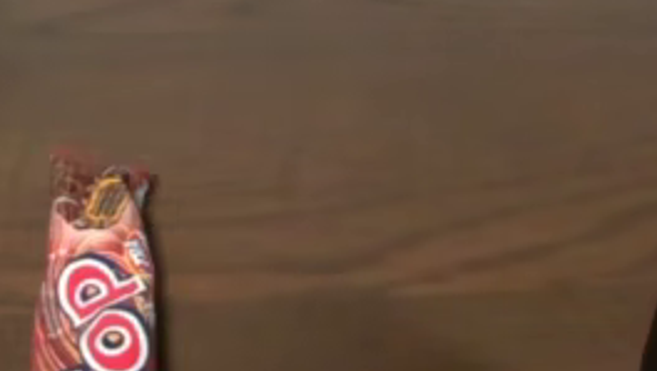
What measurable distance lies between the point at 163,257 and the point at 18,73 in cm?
18.5

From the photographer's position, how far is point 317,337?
0.309 metres

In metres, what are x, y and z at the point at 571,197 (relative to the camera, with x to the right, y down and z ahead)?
(0.104, 0.004, 0.372)

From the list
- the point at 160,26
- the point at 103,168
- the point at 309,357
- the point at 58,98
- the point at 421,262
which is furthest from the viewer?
the point at 160,26

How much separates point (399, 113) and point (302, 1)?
14.1 cm

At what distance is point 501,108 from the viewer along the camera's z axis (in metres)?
0.427

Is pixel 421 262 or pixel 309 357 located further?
pixel 421 262

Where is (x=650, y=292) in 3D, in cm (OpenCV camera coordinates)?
(12.0, 3.9, 33.0)

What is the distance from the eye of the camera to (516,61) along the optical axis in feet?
1.526

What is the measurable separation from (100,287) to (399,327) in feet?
0.372

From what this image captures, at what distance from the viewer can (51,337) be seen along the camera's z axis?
290 millimetres

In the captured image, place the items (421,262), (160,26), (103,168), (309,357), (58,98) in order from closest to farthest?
(309,357) < (421,262) < (103,168) < (58,98) < (160,26)

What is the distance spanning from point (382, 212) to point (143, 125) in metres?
0.135

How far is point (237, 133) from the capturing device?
40.9 cm

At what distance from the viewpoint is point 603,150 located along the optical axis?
15.70 inches

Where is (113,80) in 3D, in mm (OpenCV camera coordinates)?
(-123, -59, 447)

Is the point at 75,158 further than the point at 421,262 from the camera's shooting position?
Yes

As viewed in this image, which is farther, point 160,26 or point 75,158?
point 160,26

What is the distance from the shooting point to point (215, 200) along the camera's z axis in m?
0.367

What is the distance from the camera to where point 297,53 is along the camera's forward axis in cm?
47.0

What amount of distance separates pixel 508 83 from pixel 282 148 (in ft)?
0.438

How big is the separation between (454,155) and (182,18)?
0.208m

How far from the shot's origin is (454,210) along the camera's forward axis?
36.5 centimetres
